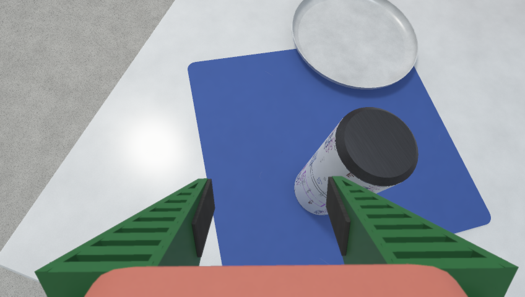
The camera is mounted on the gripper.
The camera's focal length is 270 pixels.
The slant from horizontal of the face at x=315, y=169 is 90 degrees.
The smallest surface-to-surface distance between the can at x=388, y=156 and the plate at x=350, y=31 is 10cm.
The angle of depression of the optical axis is 68 degrees.
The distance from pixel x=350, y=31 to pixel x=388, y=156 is 27cm.
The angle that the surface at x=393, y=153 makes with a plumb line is 90 degrees.
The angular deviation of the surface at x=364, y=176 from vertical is 45 degrees.
